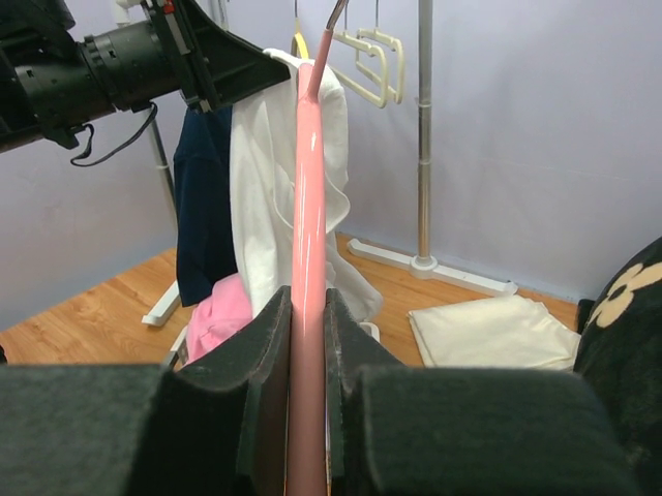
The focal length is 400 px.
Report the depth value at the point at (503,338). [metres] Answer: 0.651 m or so.
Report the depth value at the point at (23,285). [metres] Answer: 0.825 m or so.
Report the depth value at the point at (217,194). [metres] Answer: 0.573 m or so.
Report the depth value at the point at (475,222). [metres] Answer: 0.836 m or so.
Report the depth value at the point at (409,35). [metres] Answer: 0.759 m or so.
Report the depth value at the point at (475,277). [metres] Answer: 0.802 m or so.
